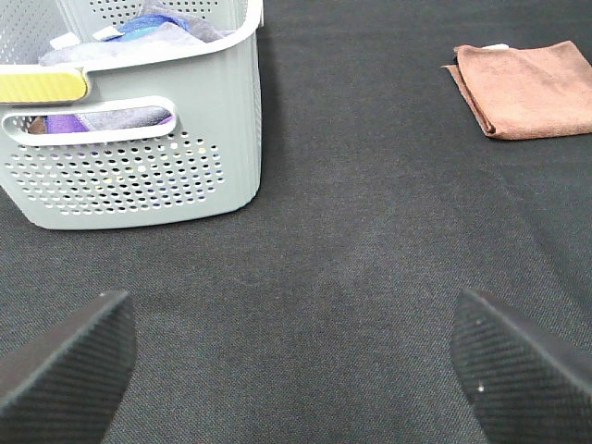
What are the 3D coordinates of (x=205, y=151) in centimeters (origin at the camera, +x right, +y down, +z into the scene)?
(-7.0, -4.0, 36.3)

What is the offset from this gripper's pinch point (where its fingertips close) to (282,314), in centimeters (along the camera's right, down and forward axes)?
(-1.0, 6.0, 25.4)

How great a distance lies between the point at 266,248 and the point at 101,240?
0.154 m

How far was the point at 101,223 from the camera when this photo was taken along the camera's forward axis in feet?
1.376

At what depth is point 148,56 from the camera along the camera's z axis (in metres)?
0.286

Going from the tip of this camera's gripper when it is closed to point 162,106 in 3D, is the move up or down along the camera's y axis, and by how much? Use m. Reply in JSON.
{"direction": "up", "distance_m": 0.098}

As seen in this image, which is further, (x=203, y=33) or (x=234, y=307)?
(x=203, y=33)

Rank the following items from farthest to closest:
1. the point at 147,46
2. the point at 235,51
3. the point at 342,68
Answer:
the point at 342,68 > the point at 147,46 > the point at 235,51

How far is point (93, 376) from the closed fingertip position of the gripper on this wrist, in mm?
49

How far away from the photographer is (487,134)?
0.503m

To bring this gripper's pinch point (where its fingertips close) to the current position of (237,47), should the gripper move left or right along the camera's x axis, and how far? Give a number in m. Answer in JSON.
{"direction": "left", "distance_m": 0.038}

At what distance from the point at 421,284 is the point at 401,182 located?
0.117 m

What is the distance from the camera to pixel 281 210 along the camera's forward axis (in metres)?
0.442

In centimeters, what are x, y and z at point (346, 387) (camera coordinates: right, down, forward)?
(3.8, 13.7, 33.9)

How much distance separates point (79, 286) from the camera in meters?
0.396

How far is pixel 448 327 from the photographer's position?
0.359m

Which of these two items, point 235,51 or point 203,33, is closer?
point 235,51

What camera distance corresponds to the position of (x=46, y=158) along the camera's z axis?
0.348 meters

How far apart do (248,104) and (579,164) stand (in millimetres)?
355

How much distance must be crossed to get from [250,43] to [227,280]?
0.195 m

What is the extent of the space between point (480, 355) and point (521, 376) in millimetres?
15

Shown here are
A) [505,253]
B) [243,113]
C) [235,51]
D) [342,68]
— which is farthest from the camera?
[342,68]

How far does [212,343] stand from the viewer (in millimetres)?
361

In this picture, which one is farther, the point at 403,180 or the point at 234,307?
the point at 403,180

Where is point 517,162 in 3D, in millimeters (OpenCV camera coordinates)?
(233, -41, 480)

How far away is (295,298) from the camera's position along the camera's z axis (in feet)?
1.258

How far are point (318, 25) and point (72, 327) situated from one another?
639 millimetres
